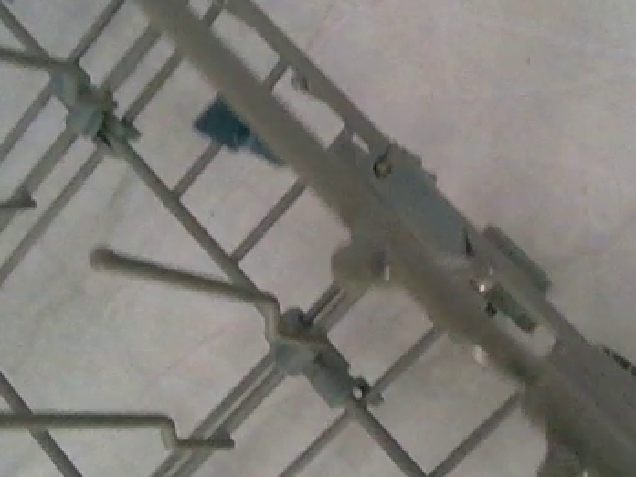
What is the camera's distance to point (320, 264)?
9.72 inches

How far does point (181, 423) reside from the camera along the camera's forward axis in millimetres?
264

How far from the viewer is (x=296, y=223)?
0.824 ft

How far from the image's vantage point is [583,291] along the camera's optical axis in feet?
0.702

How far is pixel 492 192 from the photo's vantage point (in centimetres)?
22.7

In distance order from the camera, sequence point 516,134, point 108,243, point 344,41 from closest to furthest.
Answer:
point 516,134
point 344,41
point 108,243

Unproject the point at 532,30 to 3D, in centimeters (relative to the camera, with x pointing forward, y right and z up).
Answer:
(22.5, 6.8, 6.6)

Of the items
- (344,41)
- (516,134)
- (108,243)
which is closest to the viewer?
(516,134)

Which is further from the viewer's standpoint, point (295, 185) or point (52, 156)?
point (52, 156)

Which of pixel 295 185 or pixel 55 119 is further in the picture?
pixel 55 119

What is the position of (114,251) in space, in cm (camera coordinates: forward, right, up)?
(27.3, -7.4, -0.5)

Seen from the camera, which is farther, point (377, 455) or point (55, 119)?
point (55, 119)

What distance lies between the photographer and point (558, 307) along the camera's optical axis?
216mm

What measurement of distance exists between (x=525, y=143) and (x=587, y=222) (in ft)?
0.104

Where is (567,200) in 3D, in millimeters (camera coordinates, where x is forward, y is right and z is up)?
(218, 78, 12)

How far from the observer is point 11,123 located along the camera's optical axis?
298 millimetres

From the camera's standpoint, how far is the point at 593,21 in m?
0.218

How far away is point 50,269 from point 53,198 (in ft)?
0.090

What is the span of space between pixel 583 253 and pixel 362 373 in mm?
82

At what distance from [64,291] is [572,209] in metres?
0.191

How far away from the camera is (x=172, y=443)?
265mm

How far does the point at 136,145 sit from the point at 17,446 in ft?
0.418

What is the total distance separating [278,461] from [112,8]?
178 mm
